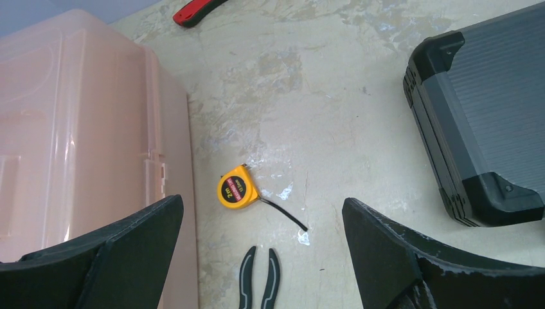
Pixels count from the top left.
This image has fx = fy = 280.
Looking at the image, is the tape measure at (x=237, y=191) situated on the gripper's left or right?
left
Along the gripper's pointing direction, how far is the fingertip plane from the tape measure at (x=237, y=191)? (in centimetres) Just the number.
15.3
